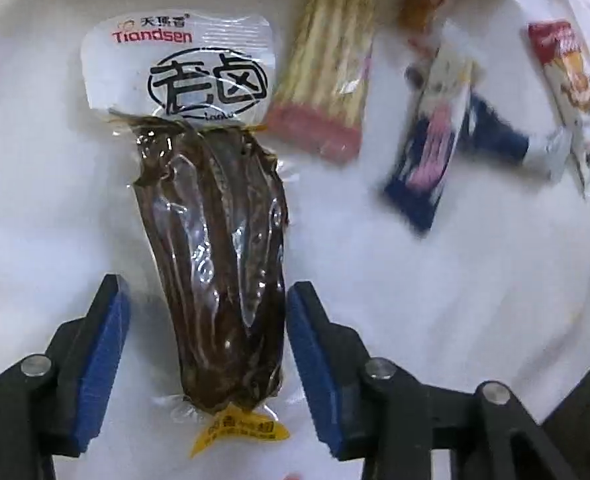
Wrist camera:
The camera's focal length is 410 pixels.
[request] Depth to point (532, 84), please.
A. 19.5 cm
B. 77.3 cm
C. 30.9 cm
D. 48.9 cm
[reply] A
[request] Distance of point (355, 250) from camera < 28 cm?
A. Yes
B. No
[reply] A
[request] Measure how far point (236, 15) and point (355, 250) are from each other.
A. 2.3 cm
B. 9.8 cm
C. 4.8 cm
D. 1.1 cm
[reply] B
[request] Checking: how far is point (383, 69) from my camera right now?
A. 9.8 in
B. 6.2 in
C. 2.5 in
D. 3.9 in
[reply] B
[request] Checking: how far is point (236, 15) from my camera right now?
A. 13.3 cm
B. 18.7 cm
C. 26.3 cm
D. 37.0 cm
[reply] A
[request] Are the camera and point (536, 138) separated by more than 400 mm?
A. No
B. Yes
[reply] A
